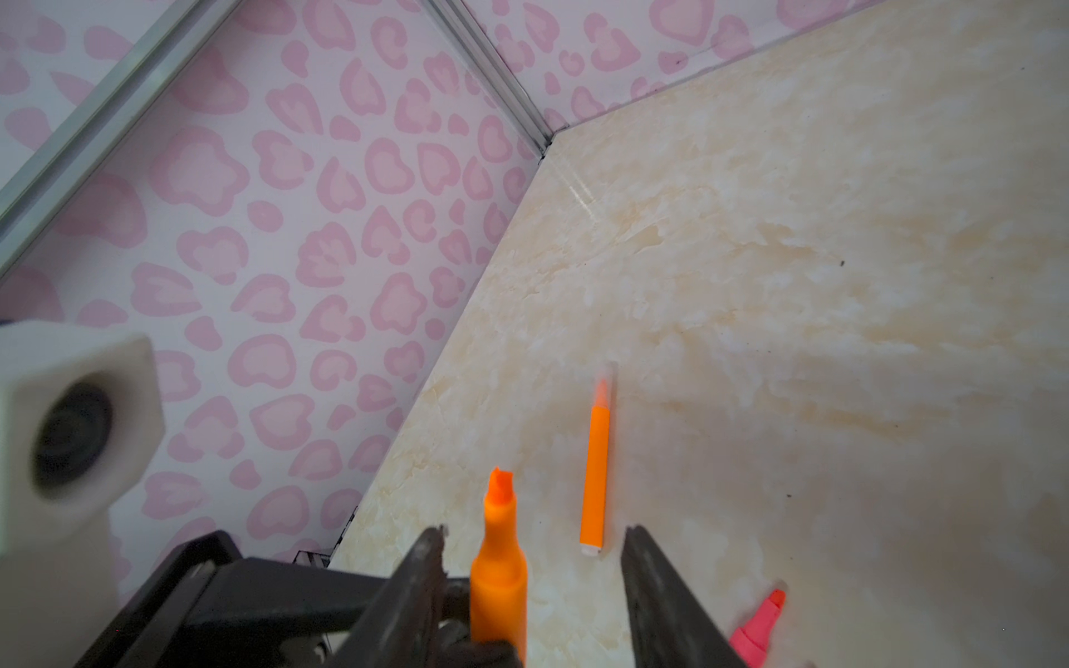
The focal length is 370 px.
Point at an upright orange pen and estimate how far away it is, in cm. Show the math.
Location: (499, 572)
Edge pixels: (471, 566), (527, 566)
Size in pixels = 527 − 471 = 56 px
True size ≈ 1.4 cm
Depth = focal length × true size / size in pixels = 370 × 1.4 / 56 = 9.2 cm
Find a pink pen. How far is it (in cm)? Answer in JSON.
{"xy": [758, 628], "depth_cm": 18.1}
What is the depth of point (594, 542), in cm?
25.2
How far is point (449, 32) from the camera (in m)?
0.562
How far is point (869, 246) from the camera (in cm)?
23.6
